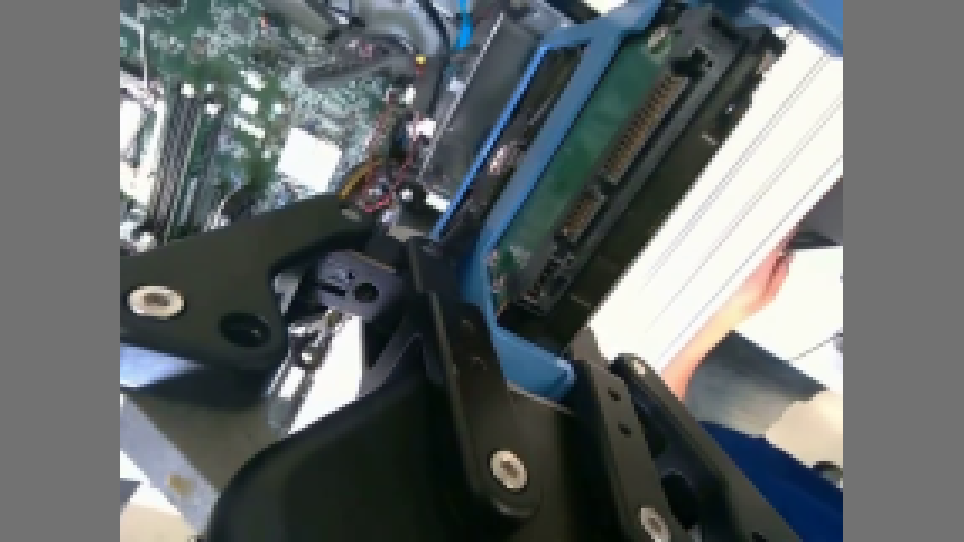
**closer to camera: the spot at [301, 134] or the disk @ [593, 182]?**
the disk @ [593, 182]

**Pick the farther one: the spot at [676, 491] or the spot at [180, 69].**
the spot at [180, 69]

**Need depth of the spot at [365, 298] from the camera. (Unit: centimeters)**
11.4cm

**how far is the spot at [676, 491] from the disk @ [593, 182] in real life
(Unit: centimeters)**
7.4cm

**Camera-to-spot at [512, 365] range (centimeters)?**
10.9cm

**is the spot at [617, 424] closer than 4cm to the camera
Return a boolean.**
false

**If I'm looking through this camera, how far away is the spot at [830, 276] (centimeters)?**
58.6cm

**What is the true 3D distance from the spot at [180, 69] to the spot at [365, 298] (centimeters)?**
37.7cm

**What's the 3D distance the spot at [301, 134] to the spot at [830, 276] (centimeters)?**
66.3cm

